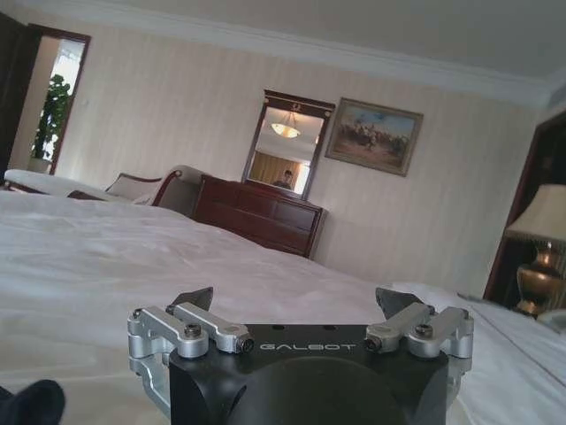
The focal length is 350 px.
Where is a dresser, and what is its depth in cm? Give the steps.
Location: (281, 223)
Edge pixels: (198, 196), (319, 235)
Size in pixels = √((319 - 198)² + (235 - 196)²) = 127 px
Real size ≈ 116.5 cm
Depth = focal length · real size / size in pixels = 350 · 116.5 / 127 = 321.1 cm
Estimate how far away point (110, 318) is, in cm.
43.0
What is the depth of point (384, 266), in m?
3.31
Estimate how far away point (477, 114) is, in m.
3.16
